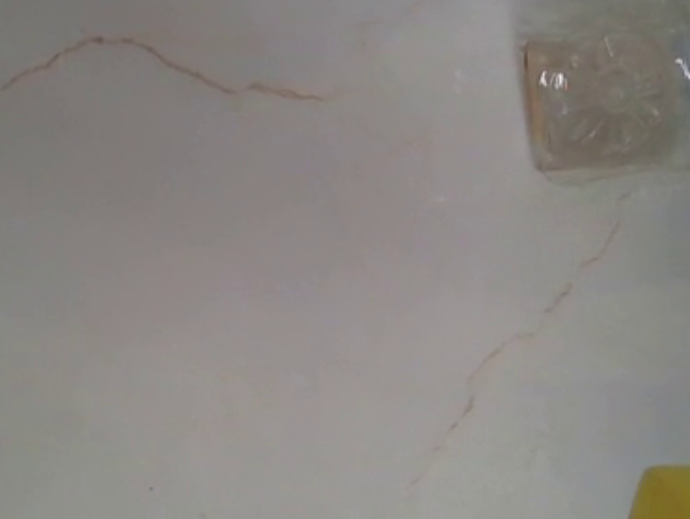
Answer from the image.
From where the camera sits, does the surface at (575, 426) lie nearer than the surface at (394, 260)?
No

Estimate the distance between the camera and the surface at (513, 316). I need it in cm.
26.0 cm

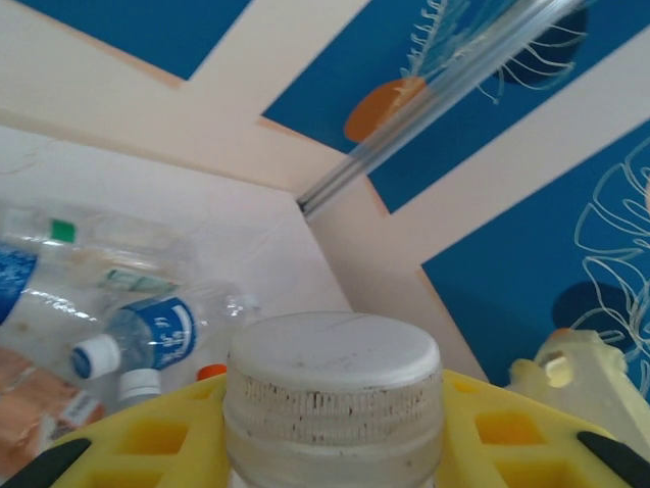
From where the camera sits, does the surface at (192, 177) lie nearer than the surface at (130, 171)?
No

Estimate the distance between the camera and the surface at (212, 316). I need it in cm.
38.0 cm

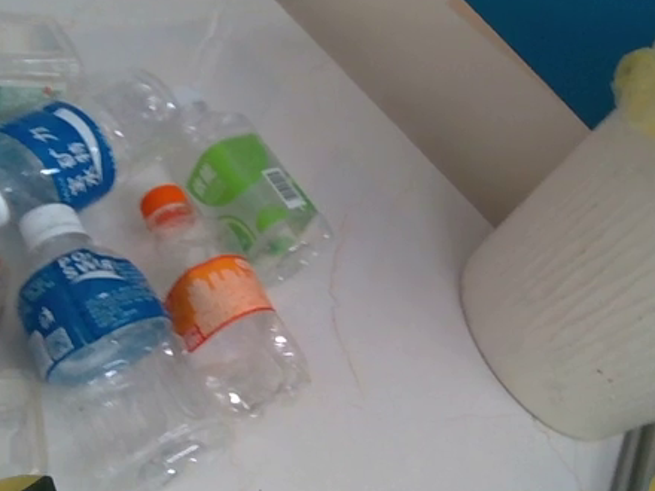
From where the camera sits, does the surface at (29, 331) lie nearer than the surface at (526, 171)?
Yes

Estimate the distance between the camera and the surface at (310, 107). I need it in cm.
60.0 cm

